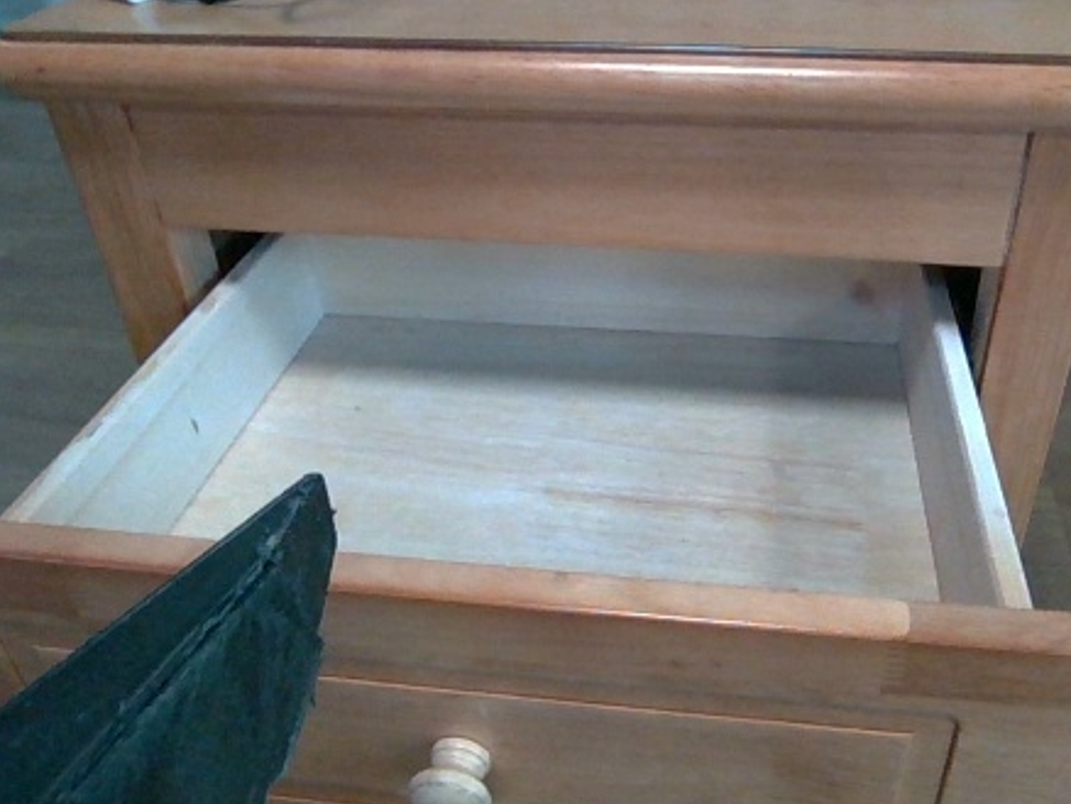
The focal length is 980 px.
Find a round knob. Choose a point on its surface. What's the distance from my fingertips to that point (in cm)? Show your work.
Where the fingertips would meet: at (713, 498), depth ≈ 10.0 cm
Round knob: at (448, 795), depth ≈ 28.5 cm
Ahead = object depth - fingertip depth = 28.5 - 10.0 = 18.5 cm
Right of the fingertips ≈ -6.4 cm
Down from the fingertips ≈ 13.0 cm
Straight-line distance = sqrt(ahead^2 + right^2 + down^2) = sqrt(18.5^2 + (-6.4)^2 + 13.0^2) = 23.5 cm
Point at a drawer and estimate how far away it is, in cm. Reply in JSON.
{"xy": [676, 548], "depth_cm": 41.9}
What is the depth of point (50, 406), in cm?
100.9
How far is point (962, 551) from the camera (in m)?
0.363
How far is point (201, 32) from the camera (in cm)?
40.0
